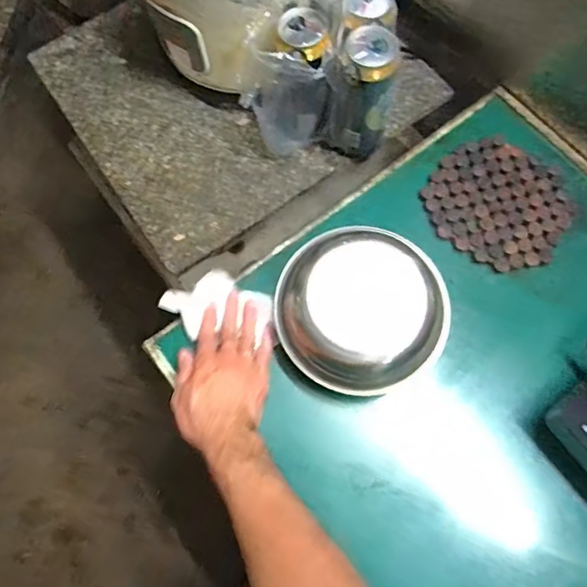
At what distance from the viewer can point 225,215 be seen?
0.669 m

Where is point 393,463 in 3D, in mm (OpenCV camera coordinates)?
(109, 186, 549)

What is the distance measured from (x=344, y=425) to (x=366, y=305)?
14.4 cm

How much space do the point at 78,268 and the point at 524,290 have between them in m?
1.372

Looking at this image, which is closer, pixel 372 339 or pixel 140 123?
pixel 372 339

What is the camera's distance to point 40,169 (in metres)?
1.910

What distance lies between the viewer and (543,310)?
0.591 m

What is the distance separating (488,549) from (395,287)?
288 mm

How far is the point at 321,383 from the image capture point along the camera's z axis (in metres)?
0.551

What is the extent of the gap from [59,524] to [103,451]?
9.62 inches

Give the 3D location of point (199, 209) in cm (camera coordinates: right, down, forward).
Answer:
(-12.8, -11.6, 67.5)

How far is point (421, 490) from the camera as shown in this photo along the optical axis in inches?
21.24

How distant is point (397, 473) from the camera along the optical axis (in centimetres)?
54.4

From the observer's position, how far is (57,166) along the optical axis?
6.357 ft

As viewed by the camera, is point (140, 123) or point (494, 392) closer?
point (494, 392)

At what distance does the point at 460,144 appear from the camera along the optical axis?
0.668m

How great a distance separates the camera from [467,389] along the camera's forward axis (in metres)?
0.576

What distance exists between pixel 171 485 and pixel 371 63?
1264 millimetres

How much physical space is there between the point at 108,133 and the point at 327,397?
0.503m

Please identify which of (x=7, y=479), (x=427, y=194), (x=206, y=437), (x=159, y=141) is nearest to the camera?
(x=206, y=437)

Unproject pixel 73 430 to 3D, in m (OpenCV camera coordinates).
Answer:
(-0.656, 0.409, 1.480)

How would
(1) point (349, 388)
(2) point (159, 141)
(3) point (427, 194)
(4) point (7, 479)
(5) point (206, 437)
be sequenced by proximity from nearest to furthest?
(5) point (206, 437) < (1) point (349, 388) < (3) point (427, 194) < (2) point (159, 141) < (4) point (7, 479)

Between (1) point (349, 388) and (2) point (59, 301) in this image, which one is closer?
(1) point (349, 388)
